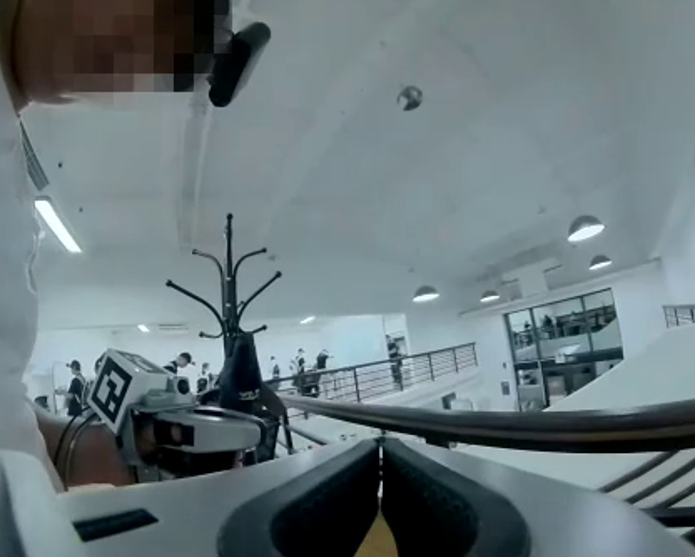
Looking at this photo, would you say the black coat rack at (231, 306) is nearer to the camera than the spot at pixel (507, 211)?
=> yes
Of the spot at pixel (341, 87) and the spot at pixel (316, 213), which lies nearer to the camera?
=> the spot at pixel (341, 87)
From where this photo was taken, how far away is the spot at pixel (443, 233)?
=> around 4.83 m
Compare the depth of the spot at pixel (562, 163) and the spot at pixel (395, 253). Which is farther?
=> the spot at pixel (395, 253)
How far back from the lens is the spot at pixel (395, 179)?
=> around 3.50 m
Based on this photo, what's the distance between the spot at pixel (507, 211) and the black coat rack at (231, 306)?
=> around 4.81 m
